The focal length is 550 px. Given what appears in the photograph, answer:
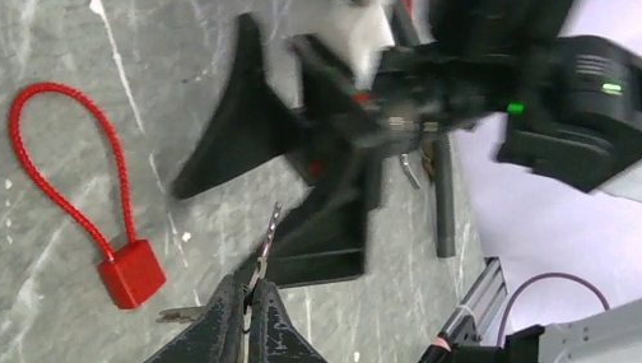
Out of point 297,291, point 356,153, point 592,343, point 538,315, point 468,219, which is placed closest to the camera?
point 356,153

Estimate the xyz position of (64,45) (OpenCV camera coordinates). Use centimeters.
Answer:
(-15.5, -8.2, 32.6)

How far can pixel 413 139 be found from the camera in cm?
31.9

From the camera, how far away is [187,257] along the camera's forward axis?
0.377 m

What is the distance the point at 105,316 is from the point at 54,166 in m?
0.093

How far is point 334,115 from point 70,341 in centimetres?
19.3

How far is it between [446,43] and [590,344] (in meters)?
0.404

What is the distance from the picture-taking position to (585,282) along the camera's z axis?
0.896 meters

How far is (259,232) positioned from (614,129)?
25.9cm

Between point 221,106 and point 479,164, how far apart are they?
0.672 metres

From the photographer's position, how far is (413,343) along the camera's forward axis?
2.125 feet

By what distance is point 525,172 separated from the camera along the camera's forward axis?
899mm

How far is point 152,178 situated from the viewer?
363 millimetres

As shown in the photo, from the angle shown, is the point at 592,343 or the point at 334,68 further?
the point at 592,343

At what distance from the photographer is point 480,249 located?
89.7 cm

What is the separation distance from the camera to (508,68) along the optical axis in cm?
32.1

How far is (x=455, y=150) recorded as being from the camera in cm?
88.9

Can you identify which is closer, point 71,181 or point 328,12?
point 328,12

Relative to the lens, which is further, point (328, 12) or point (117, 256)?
point (117, 256)

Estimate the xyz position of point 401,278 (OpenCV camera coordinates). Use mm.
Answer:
(94, 114, 647)

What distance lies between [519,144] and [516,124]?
0.040ft

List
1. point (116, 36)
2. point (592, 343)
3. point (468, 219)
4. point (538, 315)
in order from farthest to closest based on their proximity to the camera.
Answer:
point (538, 315) → point (468, 219) → point (592, 343) → point (116, 36)

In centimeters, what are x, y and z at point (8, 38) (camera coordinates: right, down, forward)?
(-17.3, -7.9, 29.6)
